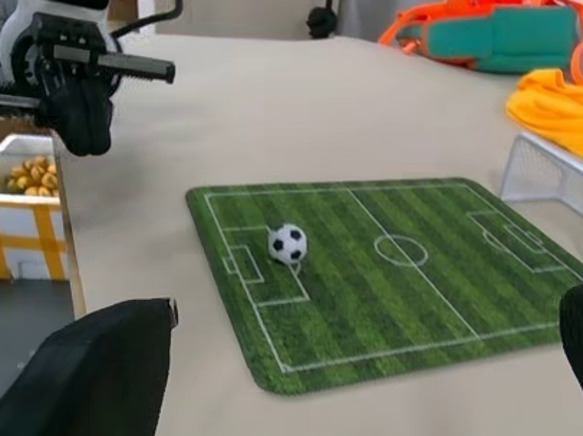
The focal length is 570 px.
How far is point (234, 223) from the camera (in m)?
0.363
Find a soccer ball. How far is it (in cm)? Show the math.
Position in the image: (287, 247)
Edge pixels: (287, 224), (287, 264)
Size in pixels = 264 - 224 = 40 px
True size ≈ 2.4 cm
Depth = focal length * true size / size in pixels = 570 * 2.4 / 40 = 34.2 cm
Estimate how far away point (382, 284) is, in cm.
32.8
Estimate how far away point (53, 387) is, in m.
0.066
